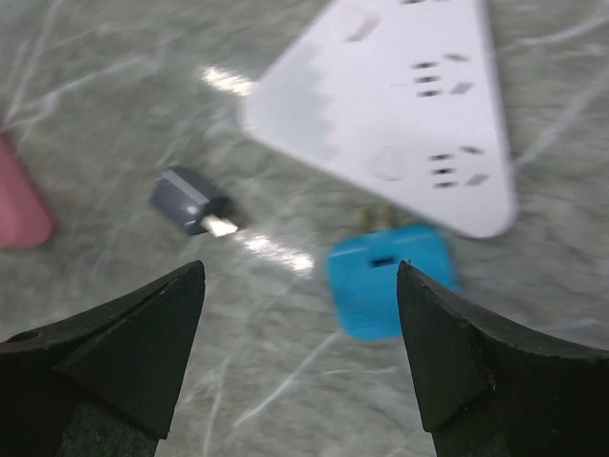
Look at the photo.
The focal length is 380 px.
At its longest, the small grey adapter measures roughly 52 mm.
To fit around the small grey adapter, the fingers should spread 32 mm.
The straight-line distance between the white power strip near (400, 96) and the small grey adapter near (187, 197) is 125 mm.
